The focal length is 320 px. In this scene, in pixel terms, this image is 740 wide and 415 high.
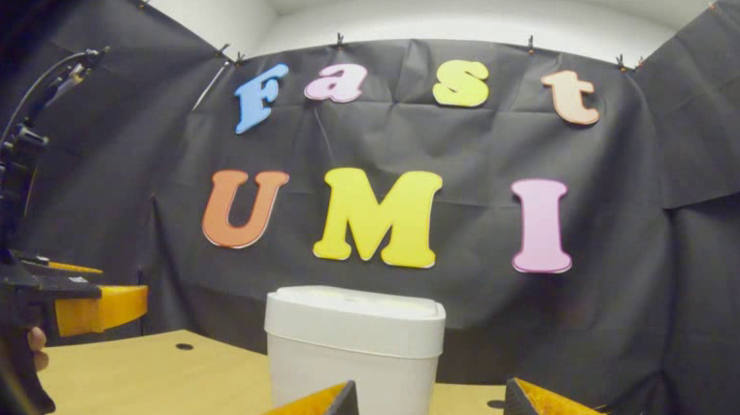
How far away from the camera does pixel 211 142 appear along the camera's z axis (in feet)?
3.587

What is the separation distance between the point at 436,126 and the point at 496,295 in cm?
60.1

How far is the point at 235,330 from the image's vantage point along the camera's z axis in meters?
0.852

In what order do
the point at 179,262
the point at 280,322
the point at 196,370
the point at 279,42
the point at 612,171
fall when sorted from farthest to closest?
the point at 279,42
the point at 179,262
the point at 612,171
the point at 196,370
the point at 280,322

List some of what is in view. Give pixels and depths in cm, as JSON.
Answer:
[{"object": "bin", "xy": [380, 391], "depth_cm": 25.8}]

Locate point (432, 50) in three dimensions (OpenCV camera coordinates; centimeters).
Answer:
(20.1, -70.7, 105.9)

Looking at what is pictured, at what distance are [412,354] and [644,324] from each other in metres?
0.810

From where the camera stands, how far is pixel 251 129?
1.095 meters

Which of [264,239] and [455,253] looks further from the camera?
[264,239]

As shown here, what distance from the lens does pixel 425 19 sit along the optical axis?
115.8 centimetres

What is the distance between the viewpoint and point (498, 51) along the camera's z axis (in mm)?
992

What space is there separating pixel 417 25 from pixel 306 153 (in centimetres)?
82.4

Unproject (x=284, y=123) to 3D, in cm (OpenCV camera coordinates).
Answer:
(-32.1, -34.9, 106.8)

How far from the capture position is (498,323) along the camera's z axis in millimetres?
700

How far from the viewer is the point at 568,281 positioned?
2.223 ft

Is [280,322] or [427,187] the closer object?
[280,322]

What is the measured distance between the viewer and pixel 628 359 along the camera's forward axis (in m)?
0.544

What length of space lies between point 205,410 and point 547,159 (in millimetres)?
1103
